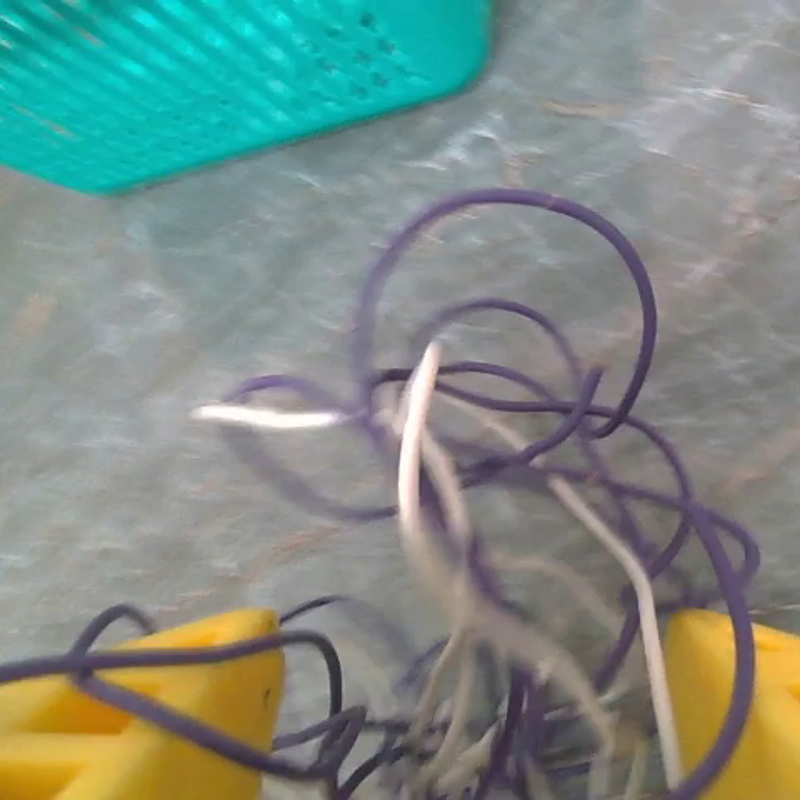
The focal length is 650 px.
Calculate the end-effector-frame translation, excluding approach, that aligns the gripper with the teal basket @ <92, 95>.
A: 12.0 cm to the right, 6.8 cm down
B: 12.0 cm to the right, 6.8 cm up
C: 12.0 cm to the left, 6.8 cm down
D: 12.0 cm to the left, 6.8 cm up
D
